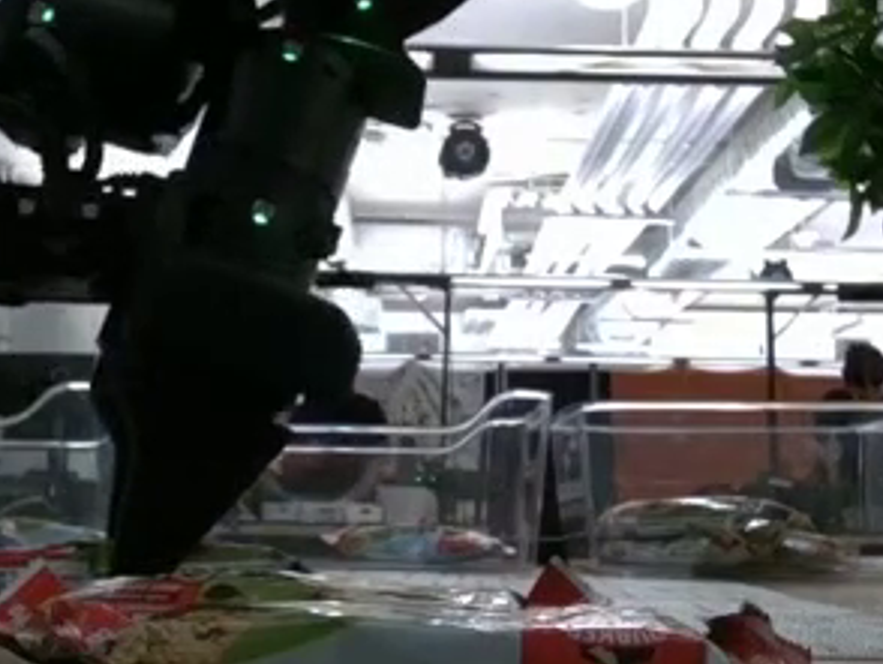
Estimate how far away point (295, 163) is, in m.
0.336
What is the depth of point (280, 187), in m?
0.333
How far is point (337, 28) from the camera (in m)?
0.375
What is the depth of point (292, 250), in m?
0.337
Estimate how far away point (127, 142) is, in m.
0.359
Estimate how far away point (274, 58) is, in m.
0.339
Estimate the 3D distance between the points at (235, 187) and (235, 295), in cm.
8.4
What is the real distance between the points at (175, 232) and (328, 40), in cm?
8.9
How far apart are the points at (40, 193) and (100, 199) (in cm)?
1.7
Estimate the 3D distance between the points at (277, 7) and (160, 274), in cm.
19.8
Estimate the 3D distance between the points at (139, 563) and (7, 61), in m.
0.181
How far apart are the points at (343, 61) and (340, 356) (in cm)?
13.4
